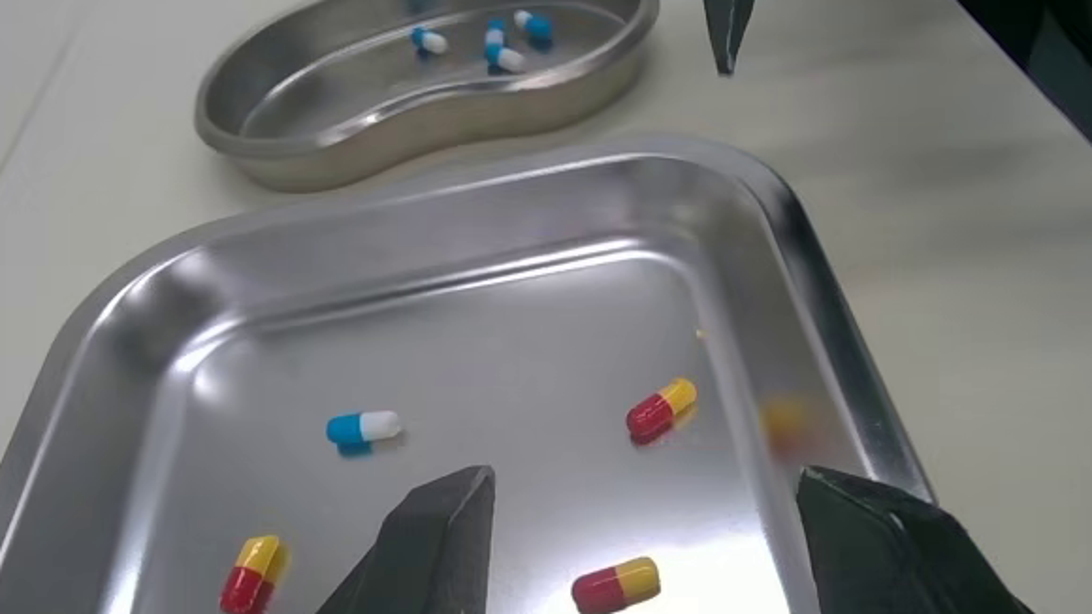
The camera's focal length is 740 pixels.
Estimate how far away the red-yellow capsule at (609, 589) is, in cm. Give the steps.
Real size ≈ 1.9 cm
Edge pixels: (574, 601), (658, 573)
Size in pixels = √((658 - 574)² + (601 - 573)²) = 89 px
Depth = focal length × real size / size in pixels = 740 × 1.9 / 89 = 15.8 cm
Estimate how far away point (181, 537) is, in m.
0.190
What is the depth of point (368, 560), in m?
0.075
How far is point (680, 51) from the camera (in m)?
0.274
